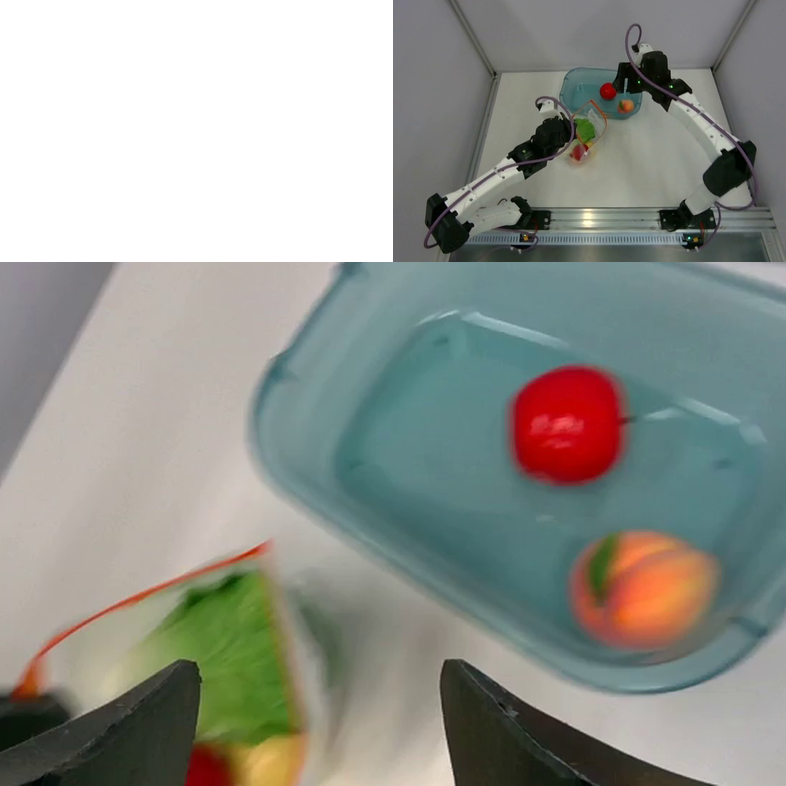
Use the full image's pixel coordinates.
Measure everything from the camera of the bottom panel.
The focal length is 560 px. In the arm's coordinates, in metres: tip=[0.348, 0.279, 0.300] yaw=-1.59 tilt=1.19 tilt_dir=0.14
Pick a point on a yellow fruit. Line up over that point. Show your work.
Yellow fruit: pixel (269, 765)
Spot straight below the gripper: (460, 725)
Gap right in the image ≈ -0.101 m
Gap up in the image ≈ -0.028 m
Image right, in the arm's axes = (cos(yaw), sin(yaw)) = (cos(-1.59), sin(-1.59)) = (-0.019, -1.000)
Image up, in the arm's axes = (-sin(yaw), cos(yaw)) = (1.000, -0.019)
Move = gap right × image right + gap up × image up = -0.101 × (-0.019, -1.000) + (-0.028) × (1.000, -0.019) = (-0.026, 0.102) m
Target = tip + move = (0.348, 0.279) + (-0.026, 0.102) = (0.322, 0.381) m
Distance to move = √((-0.026)² + 0.102²) = 0.105 m
Lined up before the move (within 0.02 m)? 0.105 ≥ 0.02, so no
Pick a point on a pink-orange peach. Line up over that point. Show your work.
Pink-orange peach: pixel (640, 591)
Spot straight below the gripper: (460, 725)
Gap right in the image ≈ 0.116 m
Gap up in the image ≈ 0.068 m
Image right, in the arm's axes = (cos(yaw), sin(yaw)) = (cos(-1.59), sin(-1.59)) = (-0.019, -1.000)
Image up, in the arm's axes = (-sin(yaw), cos(yaw)) = (1.000, -0.019)
Move = gap right × image right + gap up × image up = 0.116 × (-0.019, -1.000) + 0.068 × (1.000, -0.019) = (0.066, -0.117) m
Target = tip + move = (0.348, 0.279) + (0.066, -0.117) = (0.414, 0.162) m
Distance to move = √(0.066² + (-0.117)²) = 0.134 m
Lined up before the move (within 0.02 m)? 0.134 ≥ 0.02, so no
